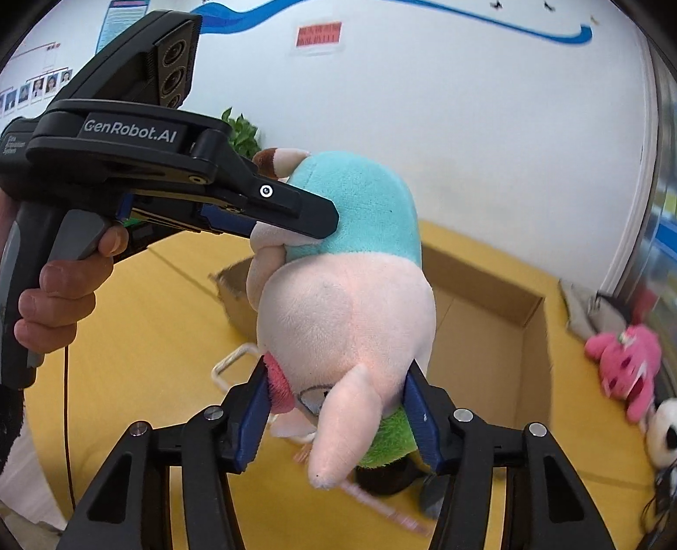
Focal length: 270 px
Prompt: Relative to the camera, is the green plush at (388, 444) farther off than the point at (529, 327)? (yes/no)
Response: No

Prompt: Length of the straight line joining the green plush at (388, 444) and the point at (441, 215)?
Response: 94.2 cm

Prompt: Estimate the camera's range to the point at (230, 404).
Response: 7.5 cm

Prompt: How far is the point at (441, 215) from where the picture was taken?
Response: 92.5 cm

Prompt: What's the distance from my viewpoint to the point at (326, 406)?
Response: 8.2 cm

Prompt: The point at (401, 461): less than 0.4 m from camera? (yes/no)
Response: Yes

